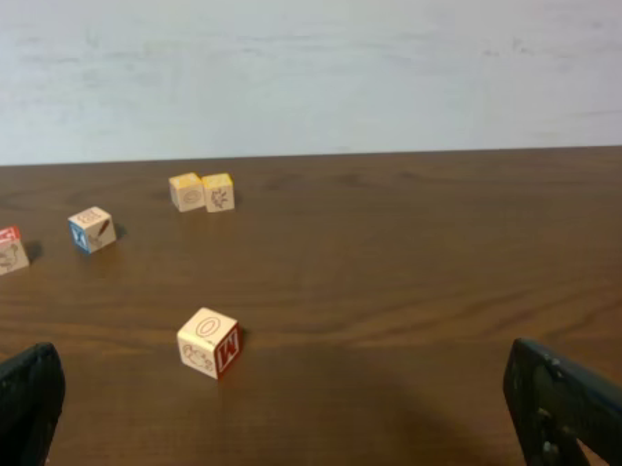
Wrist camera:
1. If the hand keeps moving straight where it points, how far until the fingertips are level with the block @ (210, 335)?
About 16.0 centimetres.
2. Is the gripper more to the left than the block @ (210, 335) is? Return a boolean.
False
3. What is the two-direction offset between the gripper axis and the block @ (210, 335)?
Left: 4.3 centimetres, then down: 12.0 centimetres.
